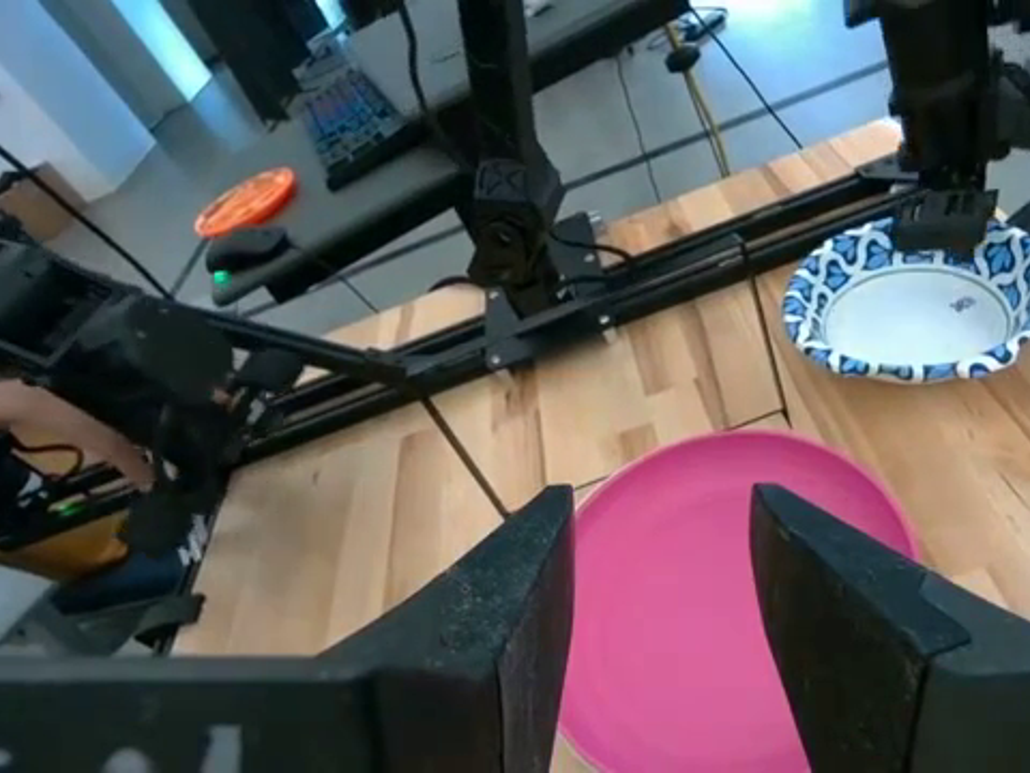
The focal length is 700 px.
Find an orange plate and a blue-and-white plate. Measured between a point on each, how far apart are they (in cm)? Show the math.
Orange plate: pixel (254, 200), depth ≈ 98.9 cm
Blue-and-white plate: pixel (913, 318), depth ≈ 53.4 cm
Gap in the image plane ≈ 77.1 cm
Depth gap = 98.9 − 53.4 = 45.5 cm
Distance = √(gap in the image plane² + depth gap²) = √(77.1² + 45.5²) = 89.5 cm
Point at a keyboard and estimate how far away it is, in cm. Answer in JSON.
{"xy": [355, 121], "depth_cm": 104.2}
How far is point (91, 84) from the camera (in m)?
4.628
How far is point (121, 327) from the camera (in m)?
0.373
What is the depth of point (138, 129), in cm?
491.6
